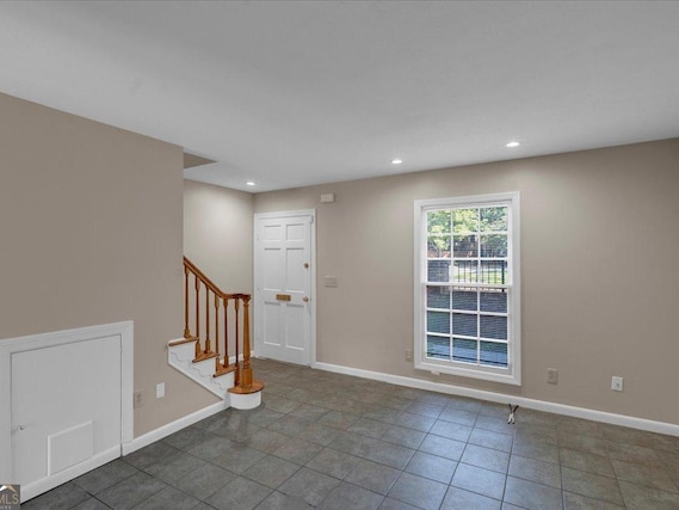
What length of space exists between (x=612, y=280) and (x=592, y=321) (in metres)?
0.42

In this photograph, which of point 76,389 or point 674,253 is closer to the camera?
point 76,389

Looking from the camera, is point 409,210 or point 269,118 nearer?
point 269,118

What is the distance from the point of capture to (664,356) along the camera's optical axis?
318 cm

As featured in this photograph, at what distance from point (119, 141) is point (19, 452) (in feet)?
7.15

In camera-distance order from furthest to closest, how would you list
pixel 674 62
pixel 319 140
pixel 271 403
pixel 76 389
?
1. pixel 271 403
2. pixel 319 140
3. pixel 76 389
4. pixel 674 62

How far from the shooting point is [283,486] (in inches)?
93.7

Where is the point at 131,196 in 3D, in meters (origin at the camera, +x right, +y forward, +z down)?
(-1.64, 2.79, -0.46)

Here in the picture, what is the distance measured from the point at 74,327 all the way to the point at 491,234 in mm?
3787

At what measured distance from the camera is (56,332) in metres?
2.34

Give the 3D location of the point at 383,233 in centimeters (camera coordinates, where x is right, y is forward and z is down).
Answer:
(53, 444, -26)

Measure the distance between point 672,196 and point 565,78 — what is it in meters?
1.94

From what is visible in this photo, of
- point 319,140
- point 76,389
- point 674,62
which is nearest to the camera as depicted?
point 674,62

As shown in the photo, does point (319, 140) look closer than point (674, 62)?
No

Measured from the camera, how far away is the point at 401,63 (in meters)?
1.87

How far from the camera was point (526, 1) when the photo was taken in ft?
4.72

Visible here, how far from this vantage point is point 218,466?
2.60 m

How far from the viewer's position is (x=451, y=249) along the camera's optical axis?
4.10 meters

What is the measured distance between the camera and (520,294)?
3.70 m

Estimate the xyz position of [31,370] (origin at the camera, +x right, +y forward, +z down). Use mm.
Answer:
(-1947, 2216, 731)

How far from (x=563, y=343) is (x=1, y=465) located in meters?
4.40

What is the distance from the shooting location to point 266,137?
3.00 m

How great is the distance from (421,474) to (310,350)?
2610 millimetres
